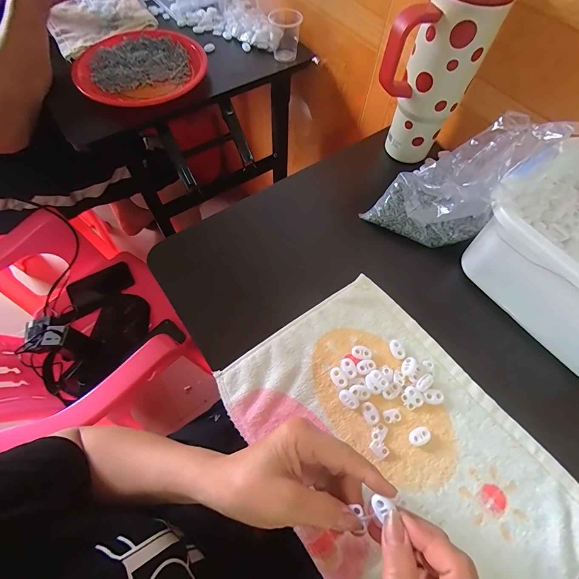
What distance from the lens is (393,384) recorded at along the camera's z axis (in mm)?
335

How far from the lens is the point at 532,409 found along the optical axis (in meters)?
0.411

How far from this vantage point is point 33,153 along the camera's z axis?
0.587 metres

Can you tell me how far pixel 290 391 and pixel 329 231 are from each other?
31.2 cm

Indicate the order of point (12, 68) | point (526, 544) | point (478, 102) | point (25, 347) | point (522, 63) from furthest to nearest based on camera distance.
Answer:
1. point (25, 347)
2. point (12, 68)
3. point (478, 102)
4. point (522, 63)
5. point (526, 544)

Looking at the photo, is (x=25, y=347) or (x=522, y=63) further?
(x=25, y=347)

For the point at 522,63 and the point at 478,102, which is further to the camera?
the point at 478,102

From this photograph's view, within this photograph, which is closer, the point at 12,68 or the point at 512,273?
the point at 512,273

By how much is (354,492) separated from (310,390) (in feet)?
0.356

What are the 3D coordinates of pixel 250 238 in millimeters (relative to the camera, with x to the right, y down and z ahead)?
(-61, -79, 482)

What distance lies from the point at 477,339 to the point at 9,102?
815mm

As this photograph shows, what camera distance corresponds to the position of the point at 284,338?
0.359 meters

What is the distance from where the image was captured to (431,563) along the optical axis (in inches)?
7.76

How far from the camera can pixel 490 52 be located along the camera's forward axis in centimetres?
40.1

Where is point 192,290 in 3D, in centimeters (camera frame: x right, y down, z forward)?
(-15.0, 0.1, 47.9)

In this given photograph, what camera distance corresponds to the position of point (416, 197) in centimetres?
38.1

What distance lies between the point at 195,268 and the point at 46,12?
0.608 metres

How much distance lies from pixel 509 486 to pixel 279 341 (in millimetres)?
266

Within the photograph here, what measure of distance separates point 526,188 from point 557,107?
0.408ft

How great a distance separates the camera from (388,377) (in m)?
0.337

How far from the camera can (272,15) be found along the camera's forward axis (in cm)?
64.3

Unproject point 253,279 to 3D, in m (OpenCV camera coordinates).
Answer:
(-0.063, -0.016, 0.535)

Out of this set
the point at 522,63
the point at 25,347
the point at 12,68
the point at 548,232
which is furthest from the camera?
the point at 25,347
